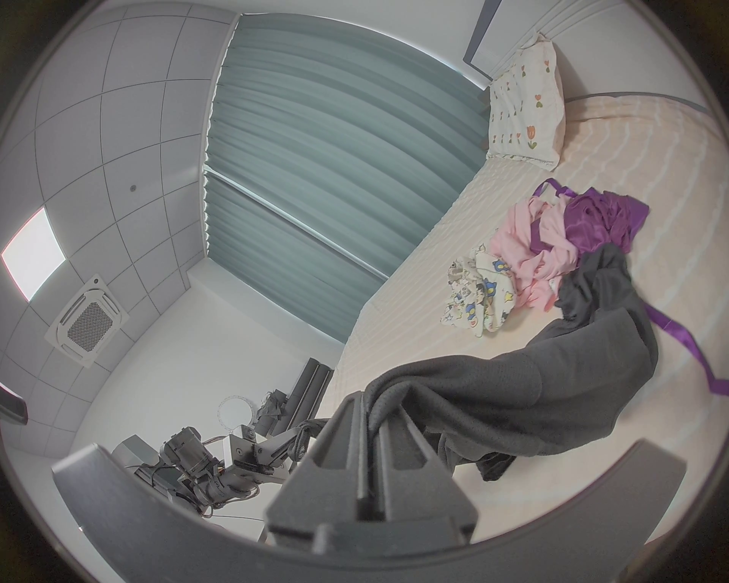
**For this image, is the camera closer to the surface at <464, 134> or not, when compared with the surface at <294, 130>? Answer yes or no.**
yes

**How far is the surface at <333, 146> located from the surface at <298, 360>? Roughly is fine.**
My estimate is 2.8 metres.

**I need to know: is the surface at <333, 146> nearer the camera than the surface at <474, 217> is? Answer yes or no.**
no

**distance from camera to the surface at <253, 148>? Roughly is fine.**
Roughly 1.5 metres from the viewpoint.

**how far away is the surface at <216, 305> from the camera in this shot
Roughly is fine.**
Maybe 2.7 metres.

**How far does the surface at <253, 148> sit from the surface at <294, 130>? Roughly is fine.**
I'd say 0.5 metres.

